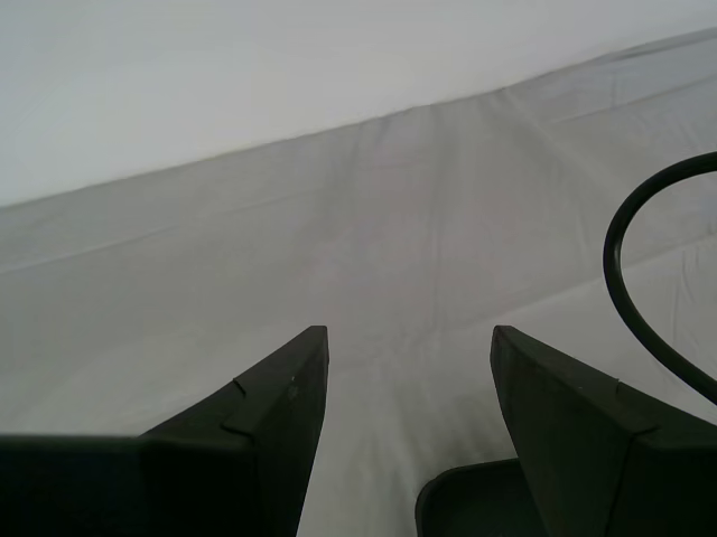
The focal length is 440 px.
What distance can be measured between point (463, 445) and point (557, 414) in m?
0.24

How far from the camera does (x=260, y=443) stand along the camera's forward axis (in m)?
0.06

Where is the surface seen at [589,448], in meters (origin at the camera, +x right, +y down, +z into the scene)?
(0.034, 0.027, 0.066)

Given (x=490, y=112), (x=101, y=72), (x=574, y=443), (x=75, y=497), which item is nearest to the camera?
(x=75, y=497)

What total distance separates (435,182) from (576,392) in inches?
12.80

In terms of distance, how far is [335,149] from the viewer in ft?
1.26

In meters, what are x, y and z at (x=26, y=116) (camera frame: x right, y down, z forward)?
(-0.222, -0.101, 0.283)

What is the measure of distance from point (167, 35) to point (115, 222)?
156mm

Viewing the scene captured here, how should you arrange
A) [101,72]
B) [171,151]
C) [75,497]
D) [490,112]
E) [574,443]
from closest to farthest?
[75,497], [574,443], [101,72], [171,151], [490,112]

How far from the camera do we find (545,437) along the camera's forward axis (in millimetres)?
79

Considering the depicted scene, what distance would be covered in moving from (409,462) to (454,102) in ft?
1.04

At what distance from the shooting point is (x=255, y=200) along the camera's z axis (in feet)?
1.19

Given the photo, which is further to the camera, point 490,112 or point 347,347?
point 490,112

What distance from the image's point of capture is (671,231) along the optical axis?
0.37 metres

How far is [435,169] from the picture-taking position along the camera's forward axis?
0.38m

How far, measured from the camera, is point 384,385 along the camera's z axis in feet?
1.02

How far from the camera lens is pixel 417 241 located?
14.06 inches

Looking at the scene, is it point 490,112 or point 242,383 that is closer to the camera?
point 242,383

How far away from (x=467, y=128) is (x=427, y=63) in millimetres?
72

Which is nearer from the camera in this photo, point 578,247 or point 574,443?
point 574,443

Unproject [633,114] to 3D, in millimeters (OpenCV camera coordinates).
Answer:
(256, -152, 419)

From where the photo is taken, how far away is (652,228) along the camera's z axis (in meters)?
0.37

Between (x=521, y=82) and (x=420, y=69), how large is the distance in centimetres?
12.4
